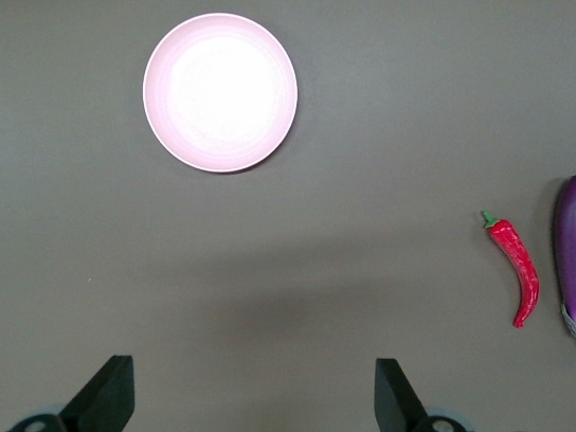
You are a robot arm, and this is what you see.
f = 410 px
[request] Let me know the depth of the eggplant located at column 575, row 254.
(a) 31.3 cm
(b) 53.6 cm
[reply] b
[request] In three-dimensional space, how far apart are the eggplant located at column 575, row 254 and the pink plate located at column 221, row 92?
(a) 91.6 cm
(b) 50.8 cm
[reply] b
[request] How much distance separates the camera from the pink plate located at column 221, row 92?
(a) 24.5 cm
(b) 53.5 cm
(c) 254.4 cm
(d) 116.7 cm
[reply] b
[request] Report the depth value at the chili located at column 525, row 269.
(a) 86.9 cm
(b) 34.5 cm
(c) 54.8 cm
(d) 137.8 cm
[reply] c
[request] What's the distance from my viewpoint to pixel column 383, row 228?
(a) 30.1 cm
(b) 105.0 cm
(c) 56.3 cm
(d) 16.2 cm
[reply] c
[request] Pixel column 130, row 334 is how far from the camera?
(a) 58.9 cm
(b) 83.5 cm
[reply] a
